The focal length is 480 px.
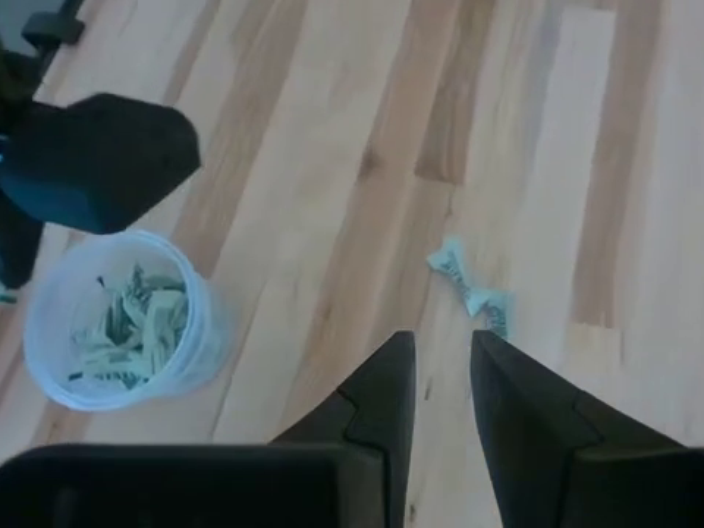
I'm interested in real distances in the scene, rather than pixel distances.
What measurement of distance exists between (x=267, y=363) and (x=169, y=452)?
32.2 cm

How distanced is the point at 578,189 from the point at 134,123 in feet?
0.98

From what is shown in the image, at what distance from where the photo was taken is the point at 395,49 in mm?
412

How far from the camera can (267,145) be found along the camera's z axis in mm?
405

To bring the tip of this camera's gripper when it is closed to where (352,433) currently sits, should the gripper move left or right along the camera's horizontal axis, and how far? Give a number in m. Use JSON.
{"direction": "left", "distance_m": 0.020}

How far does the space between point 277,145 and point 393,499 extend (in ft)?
1.21

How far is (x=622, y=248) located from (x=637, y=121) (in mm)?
108

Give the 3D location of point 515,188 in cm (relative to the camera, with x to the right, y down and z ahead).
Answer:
(12.5, -5.8, 35.4)

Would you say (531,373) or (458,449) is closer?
(531,373)

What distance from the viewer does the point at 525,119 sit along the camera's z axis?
0.37 metres

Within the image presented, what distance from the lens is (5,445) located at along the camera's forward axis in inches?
14.56

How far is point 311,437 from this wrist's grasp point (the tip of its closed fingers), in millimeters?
53

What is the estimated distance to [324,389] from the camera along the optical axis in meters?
0.34

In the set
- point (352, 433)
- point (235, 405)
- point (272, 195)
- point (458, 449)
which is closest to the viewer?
point (352, 433)

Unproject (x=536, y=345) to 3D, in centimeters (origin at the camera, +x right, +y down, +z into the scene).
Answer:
(12.7, 5.6, 31.7)

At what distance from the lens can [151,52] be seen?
1.507ft

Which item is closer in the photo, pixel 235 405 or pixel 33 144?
pixel 33 144

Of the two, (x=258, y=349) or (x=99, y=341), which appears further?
(x=258, y=349)

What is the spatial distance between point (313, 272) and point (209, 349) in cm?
9.3

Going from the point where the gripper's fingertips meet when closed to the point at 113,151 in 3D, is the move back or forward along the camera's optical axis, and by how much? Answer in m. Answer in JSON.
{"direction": "forward", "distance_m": 0.058}

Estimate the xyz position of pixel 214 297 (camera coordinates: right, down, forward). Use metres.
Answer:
(-0.095, 0.023, 0.343)

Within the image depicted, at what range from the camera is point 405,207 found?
1.201 feet

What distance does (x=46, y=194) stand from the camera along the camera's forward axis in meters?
0.16

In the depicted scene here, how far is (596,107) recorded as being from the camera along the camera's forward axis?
0.36m

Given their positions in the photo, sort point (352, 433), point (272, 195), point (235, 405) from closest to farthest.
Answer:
point (352, 433) < point (235, 405) < point (272, 195)

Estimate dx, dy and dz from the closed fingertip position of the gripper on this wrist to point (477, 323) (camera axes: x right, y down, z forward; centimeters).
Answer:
(6.8, 2.3, 22.2)

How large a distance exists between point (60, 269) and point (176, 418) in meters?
0.13
